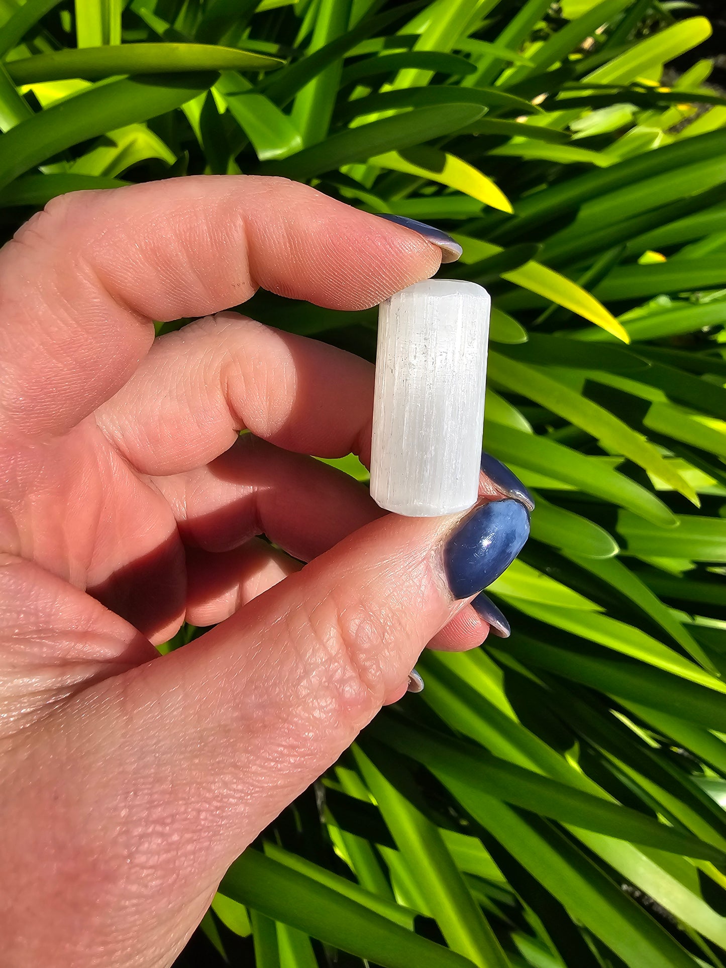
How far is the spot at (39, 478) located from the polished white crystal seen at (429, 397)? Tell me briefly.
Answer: Straight line: 5.8 cm.
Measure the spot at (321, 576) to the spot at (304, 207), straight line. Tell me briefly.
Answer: They're about 5.2 cm apart.
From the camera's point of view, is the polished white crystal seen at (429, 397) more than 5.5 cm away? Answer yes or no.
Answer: yes
